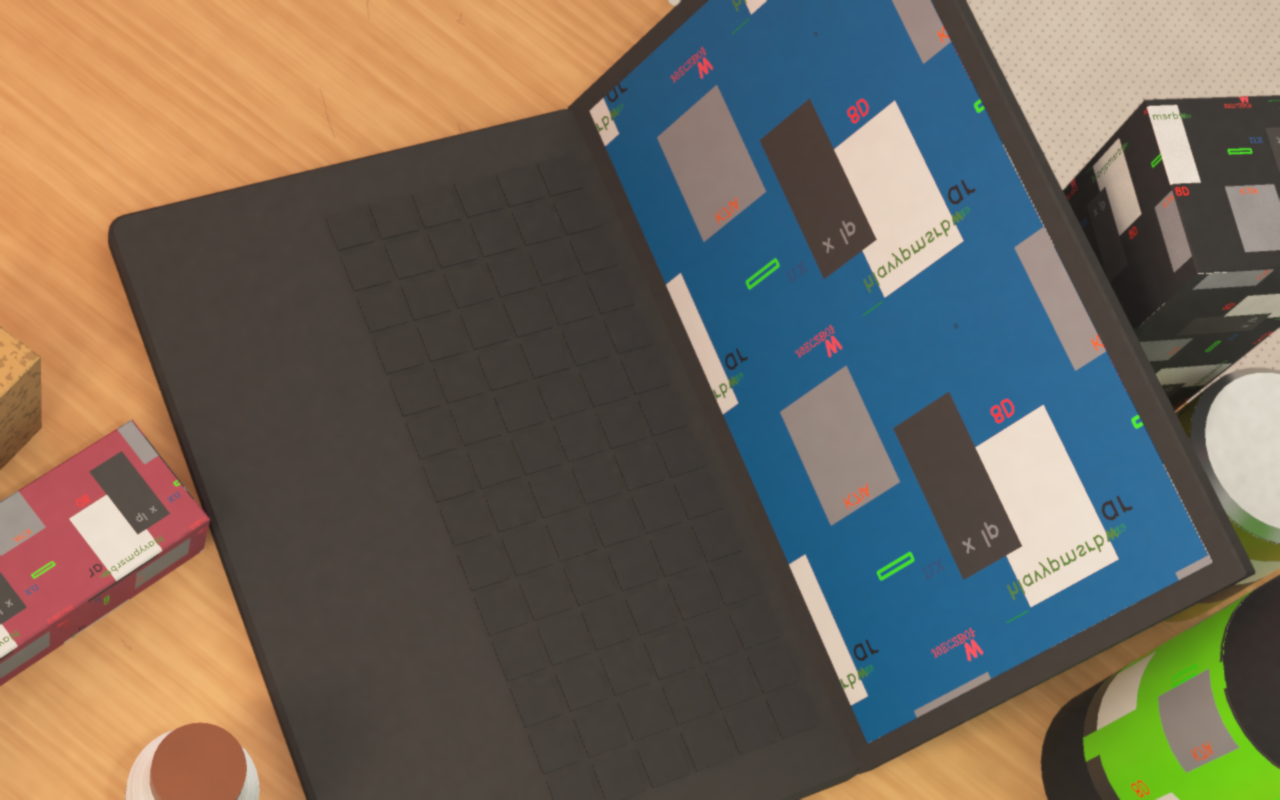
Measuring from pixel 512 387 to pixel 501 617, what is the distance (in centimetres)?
9.7

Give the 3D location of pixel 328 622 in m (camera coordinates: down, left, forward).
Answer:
(0.084, 0.117, 0.792)

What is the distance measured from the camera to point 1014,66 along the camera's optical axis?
214.8cm

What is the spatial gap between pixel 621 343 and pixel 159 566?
21.1 cm

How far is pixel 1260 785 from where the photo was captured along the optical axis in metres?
0.730

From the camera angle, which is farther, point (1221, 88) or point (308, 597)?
point (1221, 88)

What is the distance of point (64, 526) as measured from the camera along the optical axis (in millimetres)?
755

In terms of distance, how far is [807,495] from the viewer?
830 mm

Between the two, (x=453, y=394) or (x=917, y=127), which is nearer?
(x=917, y=127)

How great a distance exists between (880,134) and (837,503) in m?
0.144

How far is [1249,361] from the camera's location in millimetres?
2078

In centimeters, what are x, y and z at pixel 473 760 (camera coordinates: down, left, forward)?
(13.5, 6.2, 78.5)

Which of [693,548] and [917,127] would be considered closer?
[917,127]

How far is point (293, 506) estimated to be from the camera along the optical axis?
2.645 ft

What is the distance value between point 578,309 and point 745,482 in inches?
3.93

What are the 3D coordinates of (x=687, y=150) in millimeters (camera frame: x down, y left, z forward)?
(-102, -19, 861)

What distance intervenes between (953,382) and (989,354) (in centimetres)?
1.9

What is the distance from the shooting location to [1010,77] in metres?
2.141

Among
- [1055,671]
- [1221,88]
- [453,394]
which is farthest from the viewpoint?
[1221,88]

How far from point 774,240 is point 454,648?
8.00 inches

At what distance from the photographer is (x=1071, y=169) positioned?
2.115 m

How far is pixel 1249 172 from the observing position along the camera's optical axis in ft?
2.446

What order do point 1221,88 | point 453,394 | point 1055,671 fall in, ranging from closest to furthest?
point 1055,671
point 453,394
point 1221,88
